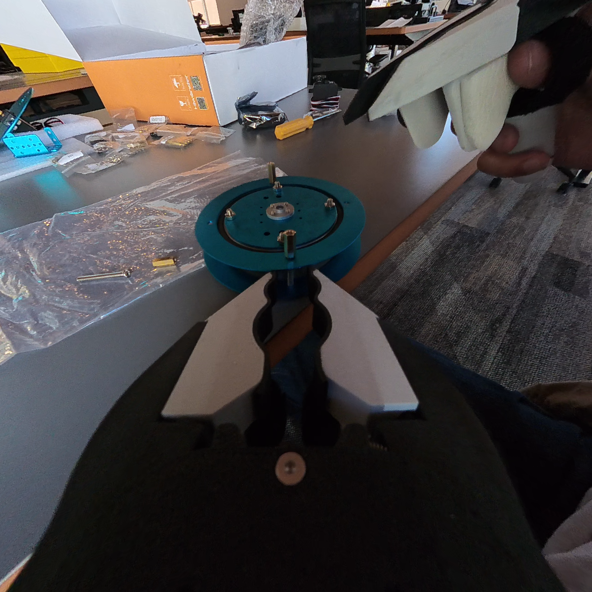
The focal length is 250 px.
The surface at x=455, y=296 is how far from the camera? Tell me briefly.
In camera coordinates, the surface at x=455, y=296 has a depth of 110.7 cm.
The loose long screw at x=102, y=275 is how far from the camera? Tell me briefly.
In camera coordinates, the loose long screw at x=102, y=275 has a depth of 18.1 cm.
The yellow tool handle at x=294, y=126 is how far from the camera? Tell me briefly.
In camera coordinates, the yellow tool handle at x=294, y=126 has a depth of 35.9 cm.
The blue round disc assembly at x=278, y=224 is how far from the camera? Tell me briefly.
In camera coordinates, the blue round disc assembly at x=278, y=224 has a depth of 16.4 cm.
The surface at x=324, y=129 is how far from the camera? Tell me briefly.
In camera coordinates, the surface at x=324, y=129 has a depth of 37.7 cm.
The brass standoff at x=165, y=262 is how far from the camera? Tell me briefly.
In camera coordinates, the brass standoff at x=165, y=262 has a depth of 18.5 cm.
